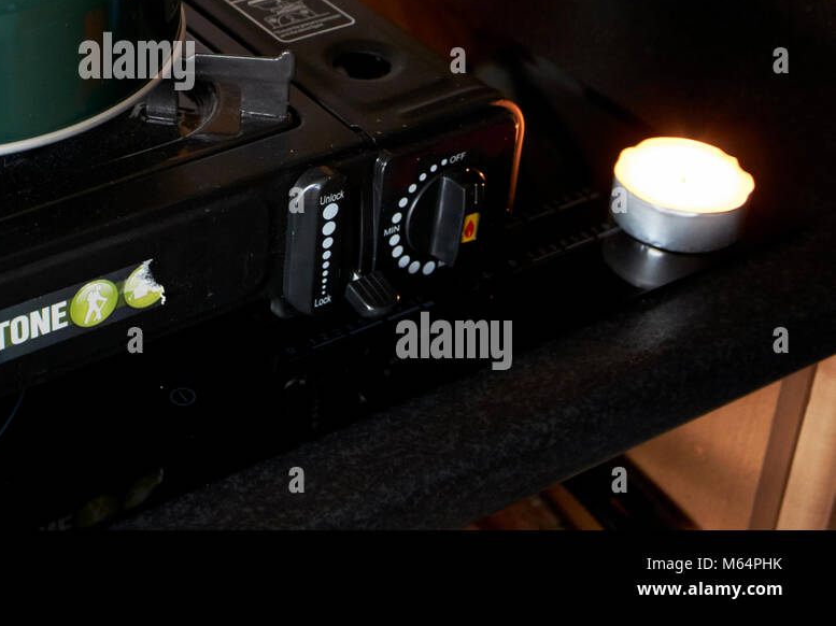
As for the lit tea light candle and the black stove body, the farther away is the lit tea light candle.
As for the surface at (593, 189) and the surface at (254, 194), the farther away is the surface at (593, 189).
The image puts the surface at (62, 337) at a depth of 78 centimetres.
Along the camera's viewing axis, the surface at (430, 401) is 84 centimetres out.
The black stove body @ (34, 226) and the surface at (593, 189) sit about 29 centimetres from each other.
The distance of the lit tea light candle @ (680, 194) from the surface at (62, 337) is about 29 centimetres.
